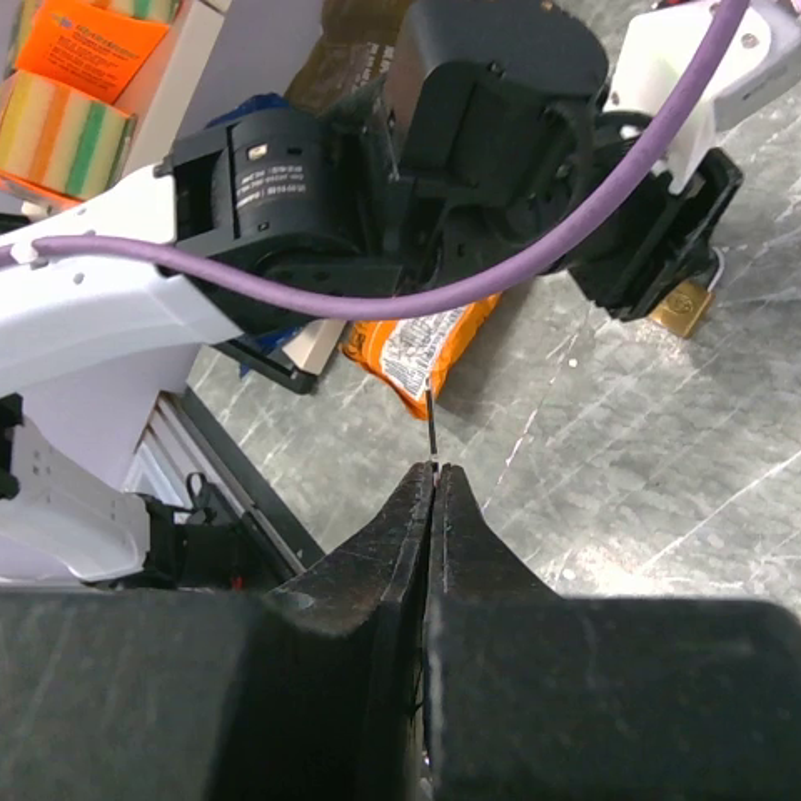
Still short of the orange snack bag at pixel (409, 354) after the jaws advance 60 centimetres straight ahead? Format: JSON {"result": false}
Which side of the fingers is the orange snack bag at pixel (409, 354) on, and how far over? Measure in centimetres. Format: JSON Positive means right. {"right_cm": -3.6}
